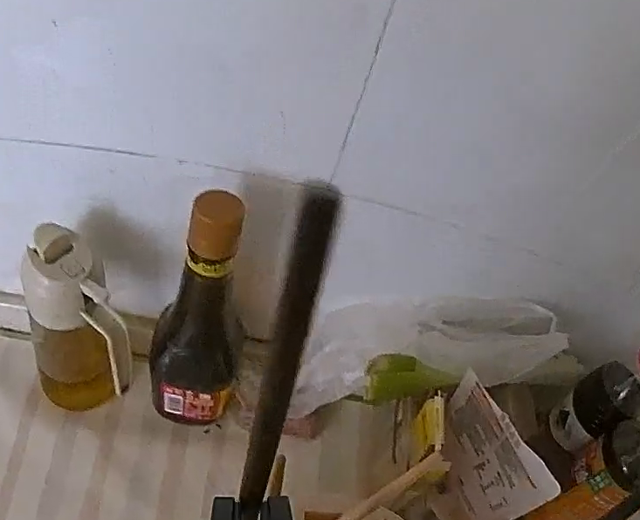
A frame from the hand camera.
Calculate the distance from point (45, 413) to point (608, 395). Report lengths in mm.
512 mm

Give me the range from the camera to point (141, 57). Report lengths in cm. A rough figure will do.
29 cm

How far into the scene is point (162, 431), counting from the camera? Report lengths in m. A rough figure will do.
0.45 m

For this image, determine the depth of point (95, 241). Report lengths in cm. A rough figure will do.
41 cm

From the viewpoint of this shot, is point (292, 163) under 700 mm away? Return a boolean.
true

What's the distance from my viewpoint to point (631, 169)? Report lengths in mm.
326 mm

